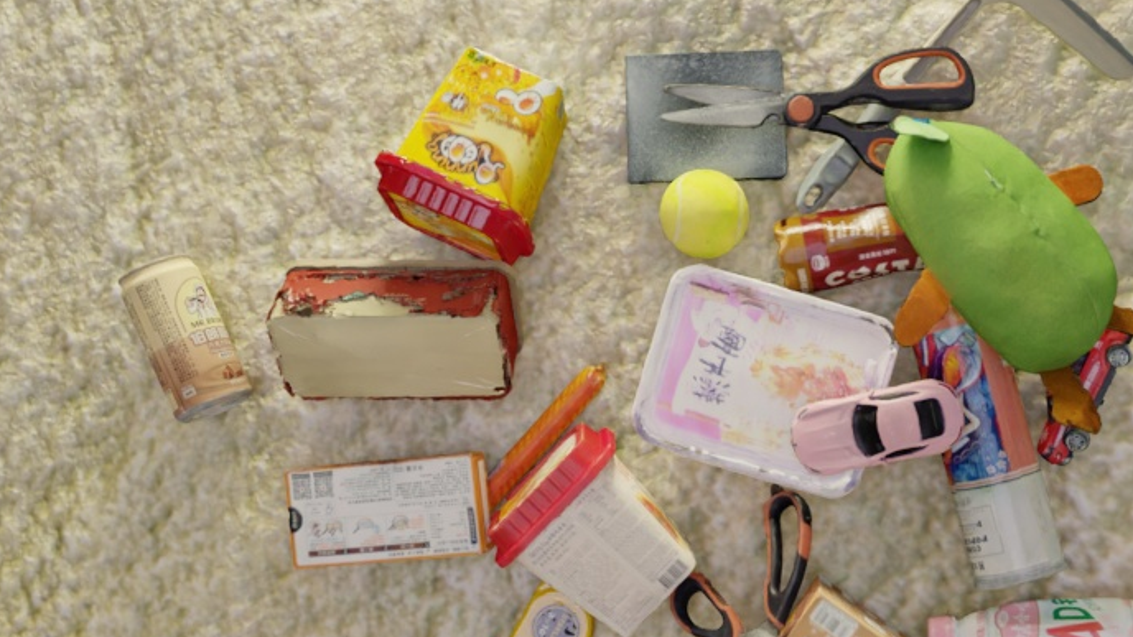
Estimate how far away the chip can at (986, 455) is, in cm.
110.1
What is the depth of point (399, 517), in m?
1.110
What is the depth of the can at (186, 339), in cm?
112.3
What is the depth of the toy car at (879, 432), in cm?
106.2
